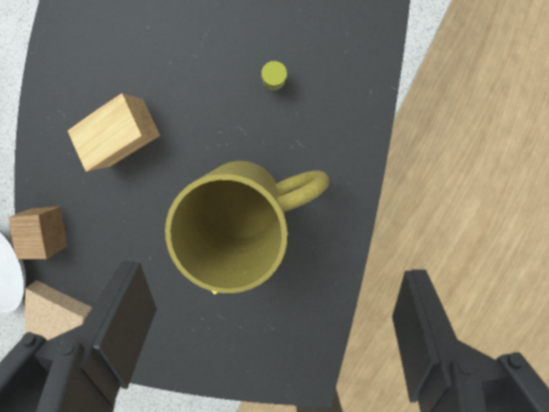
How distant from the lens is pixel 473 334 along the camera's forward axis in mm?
1241

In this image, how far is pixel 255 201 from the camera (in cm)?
30.1

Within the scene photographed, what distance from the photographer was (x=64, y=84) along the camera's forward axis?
0.281 m

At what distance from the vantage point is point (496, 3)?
0.980 metres

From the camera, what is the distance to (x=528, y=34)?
1000mm

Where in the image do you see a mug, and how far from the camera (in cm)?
[235,224], 30.5 cm

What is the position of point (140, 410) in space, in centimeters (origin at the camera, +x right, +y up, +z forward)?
(-16.8, -24.3, 35.2)

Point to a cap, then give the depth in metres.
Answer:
(273, 75), 0.256 metres

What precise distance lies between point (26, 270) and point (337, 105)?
1.198ft

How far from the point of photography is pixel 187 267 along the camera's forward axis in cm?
20.4

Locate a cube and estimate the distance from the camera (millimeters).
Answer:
[38,232], 266 millimeters

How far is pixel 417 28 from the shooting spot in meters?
0.276

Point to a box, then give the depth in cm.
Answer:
(51, 311), 29.9 cm

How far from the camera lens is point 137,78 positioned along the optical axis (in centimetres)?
28.2

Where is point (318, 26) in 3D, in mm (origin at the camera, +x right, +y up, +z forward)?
(36, 158, 276)

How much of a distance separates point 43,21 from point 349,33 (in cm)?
30.3

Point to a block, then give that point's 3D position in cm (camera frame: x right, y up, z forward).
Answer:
(113,131), at (-12.4, 5.7, 24.5)
